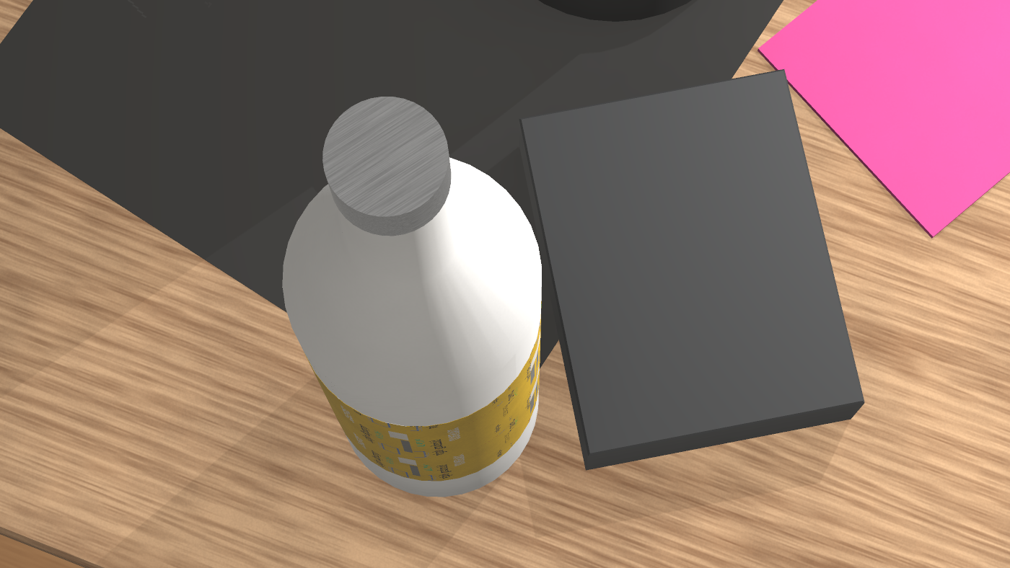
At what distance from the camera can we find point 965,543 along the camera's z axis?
761 millimetres

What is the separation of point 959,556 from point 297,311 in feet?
0.99

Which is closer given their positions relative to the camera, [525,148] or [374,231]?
[374,231]

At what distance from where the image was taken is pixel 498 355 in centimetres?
58.4

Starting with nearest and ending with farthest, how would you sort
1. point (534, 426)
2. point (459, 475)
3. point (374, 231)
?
1. point (374, 231)
2. point (459, 475)
3. point (534, 426)

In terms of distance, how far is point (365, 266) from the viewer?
53.4 centimetres

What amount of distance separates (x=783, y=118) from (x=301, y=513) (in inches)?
9.21

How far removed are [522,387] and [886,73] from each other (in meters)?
0.24

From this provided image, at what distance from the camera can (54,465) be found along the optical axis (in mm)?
772

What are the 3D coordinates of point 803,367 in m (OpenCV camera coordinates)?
(0.109, 0.030, 0.742)

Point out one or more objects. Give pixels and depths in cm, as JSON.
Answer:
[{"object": "bottle", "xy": [417, 303], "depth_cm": 54.9}]

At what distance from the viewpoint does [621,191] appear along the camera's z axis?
759 millimetres

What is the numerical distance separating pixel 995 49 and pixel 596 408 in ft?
0.73

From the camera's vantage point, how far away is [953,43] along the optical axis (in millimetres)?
807

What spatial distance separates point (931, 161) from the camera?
0.80 metres

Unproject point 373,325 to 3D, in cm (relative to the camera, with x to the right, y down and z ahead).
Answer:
(-3.6, 1.1, 55.9)

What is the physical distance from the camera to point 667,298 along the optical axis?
74.9cm

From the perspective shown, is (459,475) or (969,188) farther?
(969,188)
